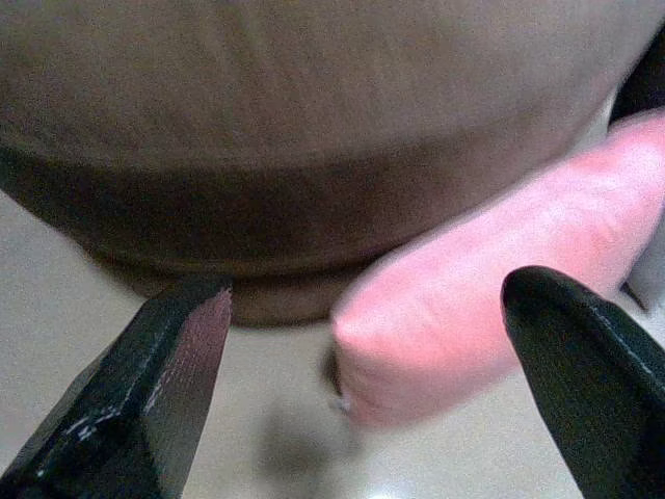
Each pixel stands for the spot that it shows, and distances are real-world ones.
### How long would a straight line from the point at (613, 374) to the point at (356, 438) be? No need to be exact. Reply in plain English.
A straight line from the point at (613, 374) to the point at (356, 438) would be 17 inches long.

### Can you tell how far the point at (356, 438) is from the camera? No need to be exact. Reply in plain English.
The range from the camera to the point at (356, 438) is 18 inches.

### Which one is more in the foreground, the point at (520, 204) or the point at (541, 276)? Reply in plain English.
Out of the point at (520, 204) and the point at (541, 276), closest to the camera is the point at (541, 276).

